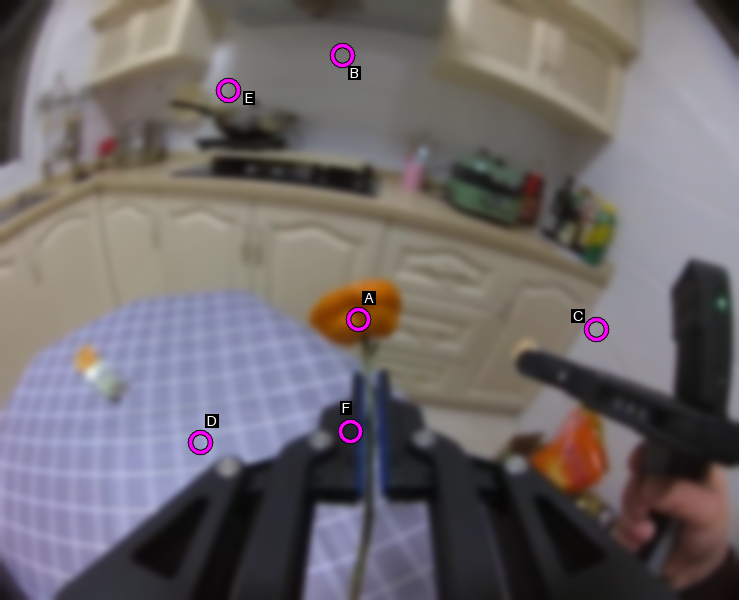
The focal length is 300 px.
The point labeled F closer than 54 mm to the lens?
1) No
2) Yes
1)
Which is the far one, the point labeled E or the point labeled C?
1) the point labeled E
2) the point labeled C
1)
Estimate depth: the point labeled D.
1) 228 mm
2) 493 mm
1)
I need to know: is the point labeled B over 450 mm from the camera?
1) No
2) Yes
2)
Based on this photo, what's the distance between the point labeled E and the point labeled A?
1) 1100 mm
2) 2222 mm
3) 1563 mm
3)
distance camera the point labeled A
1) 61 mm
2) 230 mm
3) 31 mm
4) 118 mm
4)
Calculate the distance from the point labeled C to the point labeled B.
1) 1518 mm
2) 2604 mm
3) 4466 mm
1)
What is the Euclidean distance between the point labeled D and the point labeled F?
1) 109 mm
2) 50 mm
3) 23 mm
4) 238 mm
4)
